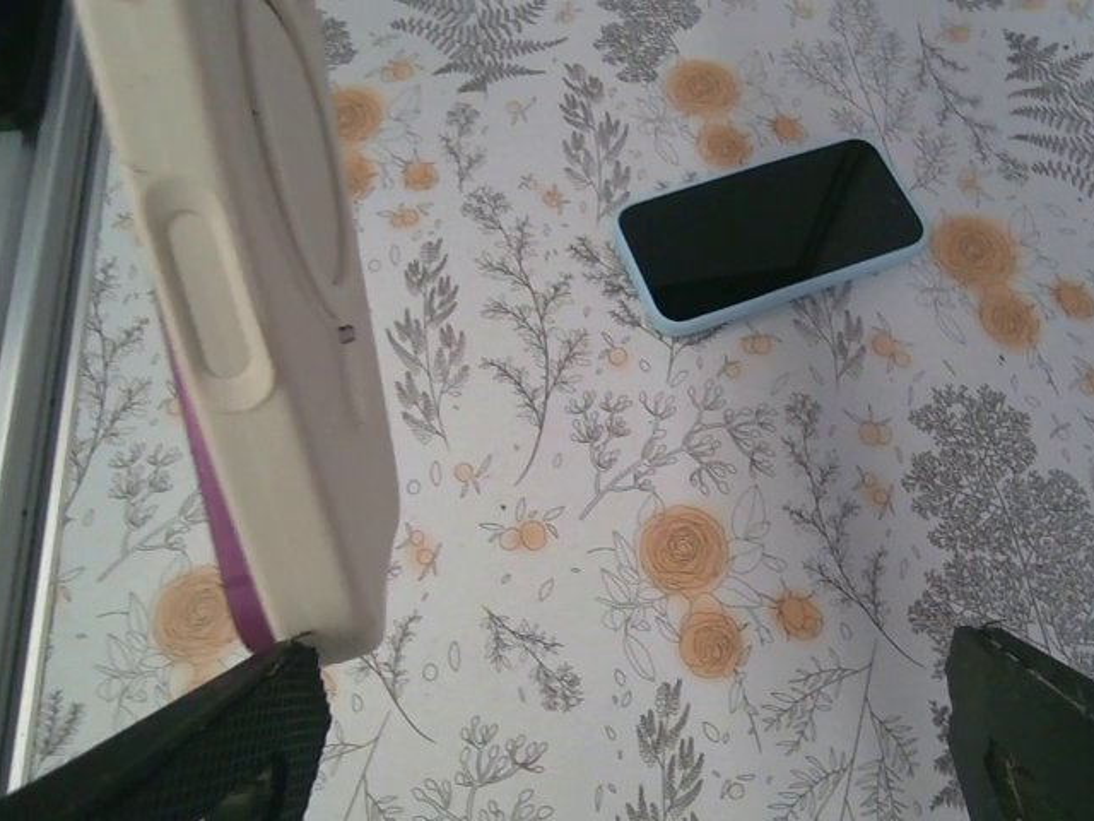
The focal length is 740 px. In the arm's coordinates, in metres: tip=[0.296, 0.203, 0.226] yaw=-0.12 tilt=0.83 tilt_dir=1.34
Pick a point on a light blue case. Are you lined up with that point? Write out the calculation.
Light blue case: at (879, 264)
Spot straight below the gripper: (590, 700)
Gap right in the picture ~ 0.139 m
Gap up in the picture ~ 0.202 m
Picture right, in the arm's axes = (cos(yaw), sin(yaw)) = (cos(-0.12), sin(-0.12)) = (0.993, -0.120)
Picture up, in the arm's axes = (-sin(yaw), cos(yaw)) = (0.120, 0.993)
Move = gap right * picture right + gap up * picture up = 0.139 * (0.993, -0.120) + 0.202 * (0.120, 0.993) = (0.162, 0.184) m
Target = tip + move = (0.296, 0.203) + (0.162, 0.184) = (0.458, 0.387) m
Length of the move = sqrt(0.162**2 + 0.184**2) = 0.245 m
Lined up (within 0.02 m)? 0.245 >= 0.02, so no
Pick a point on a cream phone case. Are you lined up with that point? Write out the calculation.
Cream phone case: at (216, 94)
Spot straight below the gripper: (590, 700)
Gap right in the picture ~ -0.051 m
Gap up in the picture ~ 0.059 m
Picture right, in the arm's axes = (cos(yaw), sin(yaw)) = (cos(-0.12), sin(-0.12)) = (0.993, -0.120)
Picture up, in the arm's axes = (-sin(yaw), cos(yaw)) = (0.120, 0.993)
Move = gap right * picture right + gap up * picture up = -0.051 * (0.993, -0.120) + 0.059 * (0.120, 0.993) = (-0.044, 0.065) m
Target = tip + move = (0.296, 0.203) + (-0.044, 0.065) = (0.252, 0.268) m
Length of the move = sqrt((-0.044)**2 + 0.065**2) = 0.078 m
Lined up (within 0.02 m)? 0.078 >= 0.02, so no
